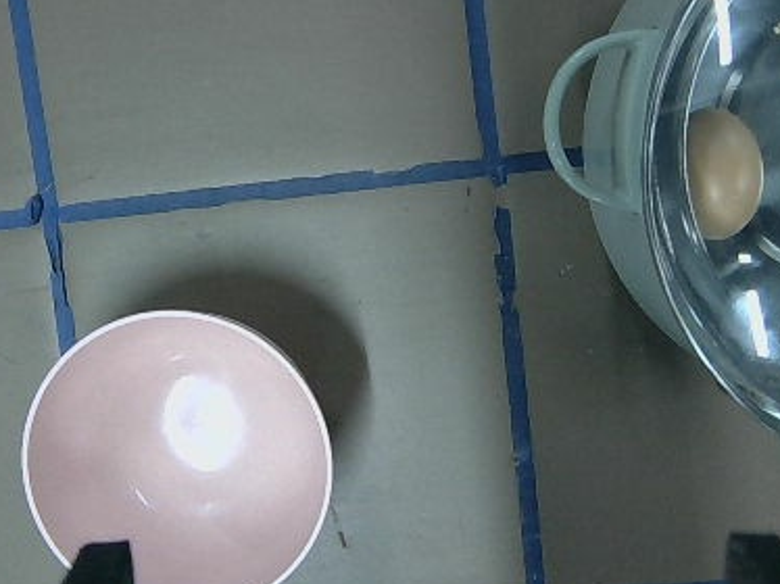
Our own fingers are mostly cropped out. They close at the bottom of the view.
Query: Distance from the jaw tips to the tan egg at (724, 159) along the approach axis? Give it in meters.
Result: 0.271 m
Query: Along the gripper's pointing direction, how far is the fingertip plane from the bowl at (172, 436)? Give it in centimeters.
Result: 35.1 cm
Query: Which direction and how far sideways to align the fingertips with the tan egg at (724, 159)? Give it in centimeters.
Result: 15.0 cm right
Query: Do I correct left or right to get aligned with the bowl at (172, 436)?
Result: Left
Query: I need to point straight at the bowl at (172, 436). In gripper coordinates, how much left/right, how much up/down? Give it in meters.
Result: 0.110 m left and 0.102 m down
